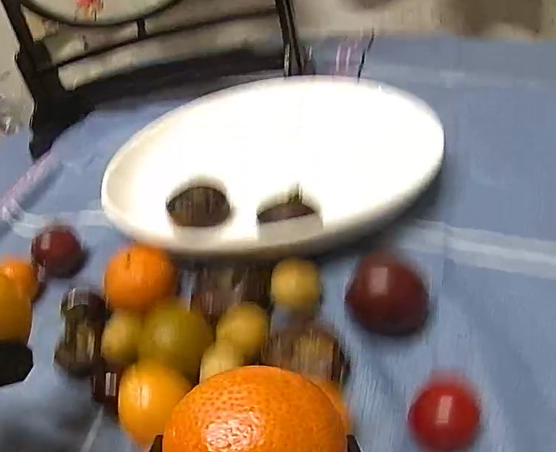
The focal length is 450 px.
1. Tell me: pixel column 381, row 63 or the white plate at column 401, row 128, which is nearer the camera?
the white plate at column 401, row 128
